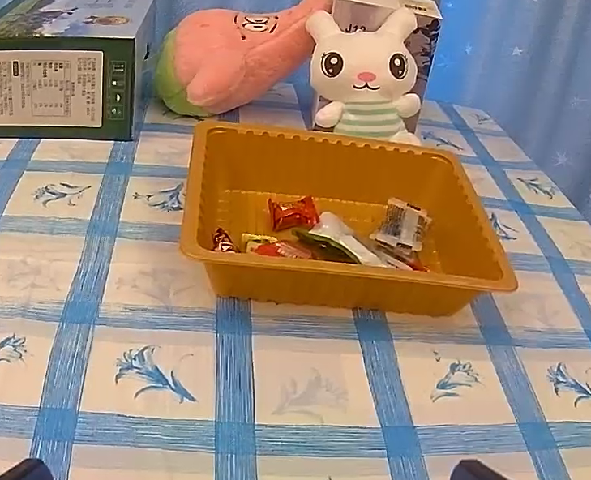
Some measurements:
Tell me how far it is between point (537,465) and point (194,314). [cm]
My estimate is 29.2cm.
Where in the image can you see any snacks?
(334,234)
Depth estimate for point (43,235), please. [cm]
Roughly 52.2cm from the viewpoint.
small carton visible?
Yes
